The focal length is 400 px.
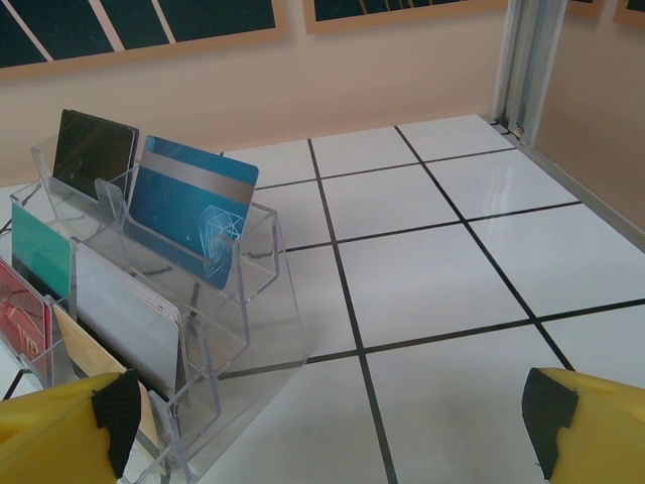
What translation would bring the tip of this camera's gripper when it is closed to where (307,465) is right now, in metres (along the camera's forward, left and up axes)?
(0.082, 0.008, -0.063)

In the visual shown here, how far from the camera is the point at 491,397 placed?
0.624 ft

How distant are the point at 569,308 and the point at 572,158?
0.245 meters

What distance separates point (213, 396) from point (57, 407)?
11.2 centimetres

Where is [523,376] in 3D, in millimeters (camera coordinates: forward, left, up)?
(197, -101, -65)

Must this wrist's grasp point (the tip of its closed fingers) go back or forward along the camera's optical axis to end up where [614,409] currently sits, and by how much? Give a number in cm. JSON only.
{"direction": "back", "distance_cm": 2.5}

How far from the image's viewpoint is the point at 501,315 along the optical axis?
0.228m

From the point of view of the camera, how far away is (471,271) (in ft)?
0.849

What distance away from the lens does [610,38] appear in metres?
0.347

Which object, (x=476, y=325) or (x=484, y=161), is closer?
(x=476, y=325)

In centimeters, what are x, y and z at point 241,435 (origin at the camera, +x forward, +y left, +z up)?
(18.9, 3.9, -9.0)

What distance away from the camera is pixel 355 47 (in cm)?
43.0

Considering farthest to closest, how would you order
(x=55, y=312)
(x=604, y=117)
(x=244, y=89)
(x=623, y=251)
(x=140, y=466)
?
(x=244, y=89) > (x=604, y=117) > (x=623, y=251) > (x=55, y=312) > (x=140, y=466)

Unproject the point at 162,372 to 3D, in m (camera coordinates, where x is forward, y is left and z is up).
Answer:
(0.158, 0.064, -0.050)

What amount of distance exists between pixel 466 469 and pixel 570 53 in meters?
0.410

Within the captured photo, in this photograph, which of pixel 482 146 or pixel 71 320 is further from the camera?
pixel 482 146

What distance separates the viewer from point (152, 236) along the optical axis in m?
0.196

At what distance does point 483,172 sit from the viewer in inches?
13.92

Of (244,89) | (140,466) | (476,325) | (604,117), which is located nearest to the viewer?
(140,466)

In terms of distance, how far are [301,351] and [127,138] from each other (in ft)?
0.496

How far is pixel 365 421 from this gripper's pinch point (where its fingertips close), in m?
0.108

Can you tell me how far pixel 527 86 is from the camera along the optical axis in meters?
0.446

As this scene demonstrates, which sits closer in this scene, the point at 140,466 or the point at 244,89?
the point at 140,466

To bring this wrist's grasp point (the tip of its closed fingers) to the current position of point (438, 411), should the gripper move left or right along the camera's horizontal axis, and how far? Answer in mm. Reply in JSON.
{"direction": "right", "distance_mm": 53}

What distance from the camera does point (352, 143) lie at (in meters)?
0.431

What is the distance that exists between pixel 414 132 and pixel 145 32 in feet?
0.976

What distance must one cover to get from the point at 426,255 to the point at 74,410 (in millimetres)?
236
